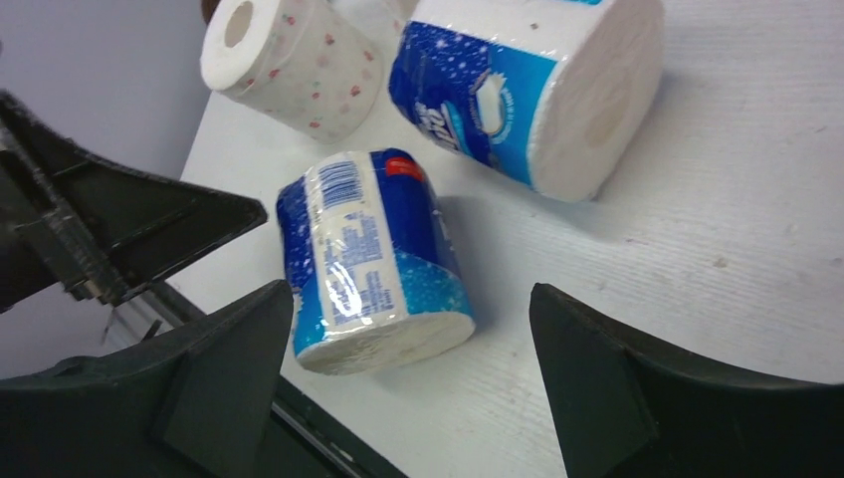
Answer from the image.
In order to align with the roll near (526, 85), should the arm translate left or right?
Measured against the claw, the roll near (526, 85) lies right.
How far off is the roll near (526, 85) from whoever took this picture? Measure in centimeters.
Looking through the camera, the roll near (526, 85) is about 18.5 centimeters away.
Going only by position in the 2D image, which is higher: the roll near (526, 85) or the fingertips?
In the 2D image, the roll near (526, 85) appears higher than the fingertips.
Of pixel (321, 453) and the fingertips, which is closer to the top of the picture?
The fingertips are nearer the top of the picture than pixel (321, 453).
